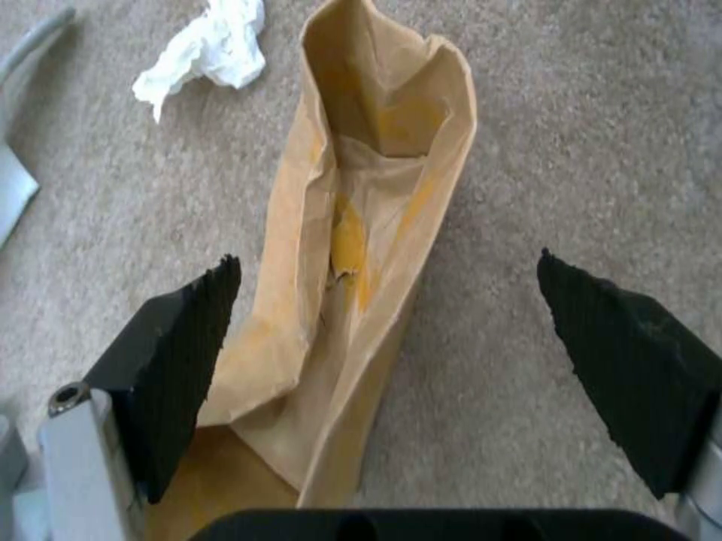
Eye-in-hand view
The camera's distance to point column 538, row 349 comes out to 6.2 in.
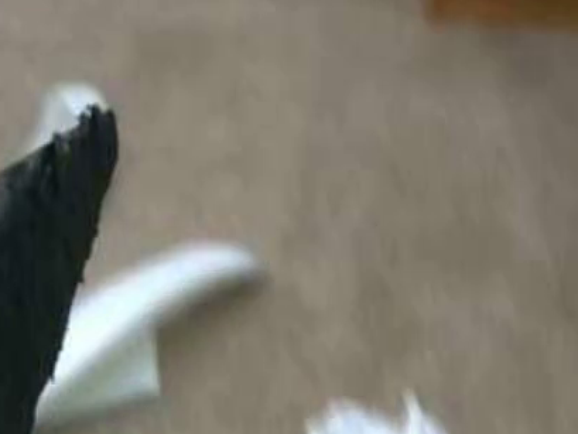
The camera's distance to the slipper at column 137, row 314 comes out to 23.2 in.
